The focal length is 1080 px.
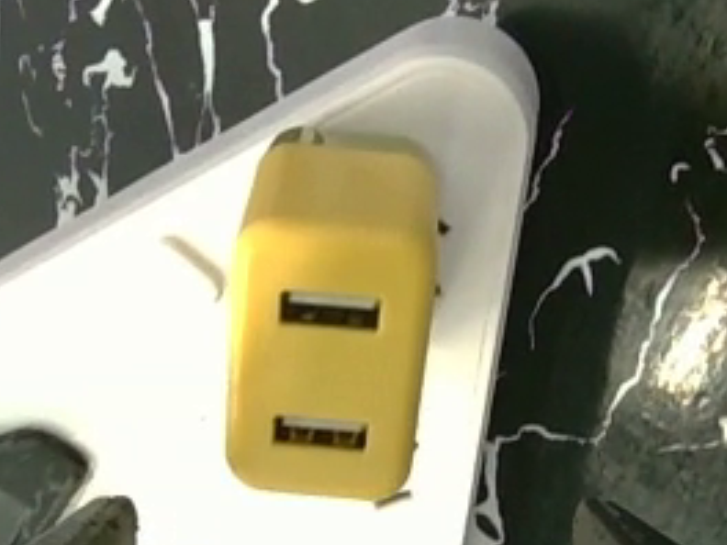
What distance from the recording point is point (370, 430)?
14.2 centimetres

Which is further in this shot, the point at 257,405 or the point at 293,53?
the point at 293,53

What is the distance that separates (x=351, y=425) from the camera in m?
0.143

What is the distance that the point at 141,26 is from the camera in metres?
0.271

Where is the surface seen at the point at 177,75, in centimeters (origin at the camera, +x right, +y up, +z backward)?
(-4.5, 4.7, -26.6)

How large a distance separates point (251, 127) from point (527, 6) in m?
0.054

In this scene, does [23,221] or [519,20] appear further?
[23,221]

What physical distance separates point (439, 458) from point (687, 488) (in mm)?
45

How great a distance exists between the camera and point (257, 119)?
182 millimetres

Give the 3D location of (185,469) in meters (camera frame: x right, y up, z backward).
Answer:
(-0.034, -0.037, -0.202)

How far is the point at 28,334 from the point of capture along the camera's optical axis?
195mm

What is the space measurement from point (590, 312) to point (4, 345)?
0.108 metres

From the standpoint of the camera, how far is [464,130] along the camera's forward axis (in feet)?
0.559

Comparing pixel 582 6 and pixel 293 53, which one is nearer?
pixel 582 6

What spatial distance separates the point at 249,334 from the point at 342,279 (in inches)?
0.57

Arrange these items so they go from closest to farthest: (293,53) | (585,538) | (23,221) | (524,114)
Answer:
(585,538), (524,114), (293,53), (23,221)

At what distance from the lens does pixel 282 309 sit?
5.45 inches

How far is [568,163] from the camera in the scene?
0.195 m

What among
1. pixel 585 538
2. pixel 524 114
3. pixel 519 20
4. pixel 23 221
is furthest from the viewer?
pixel 23 221

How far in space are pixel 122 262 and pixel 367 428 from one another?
0.065m

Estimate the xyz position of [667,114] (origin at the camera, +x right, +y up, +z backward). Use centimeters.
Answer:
(5.0, 2.6, -18.0)

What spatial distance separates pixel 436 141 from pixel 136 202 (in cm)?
5.3

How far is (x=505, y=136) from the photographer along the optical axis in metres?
0.170
